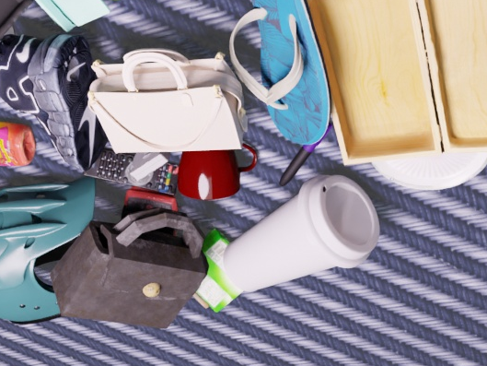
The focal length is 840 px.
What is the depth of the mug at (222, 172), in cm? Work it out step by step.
Opposite edges: (177, 174), (257, 163)
Real size parallel to the image plane ≈ 11.1 cm
Size in the image = √((257 - 177)² + (174 - 163)²) = 81 px
Depth = focal length × real size / size in the image = 840 × 11.1 / 81 = 115.1 cm
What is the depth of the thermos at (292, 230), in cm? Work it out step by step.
Opposite edges: (222, 256), (379, 219)
Real size parallel to the image plane ≈ 22.8 cm
Size in the image = √((379 - 222)² + (256 - 219)²) = 161 px
Depth = focal length × real size / size in the image = 840 × 22.8 / 161 = 119.0 cm
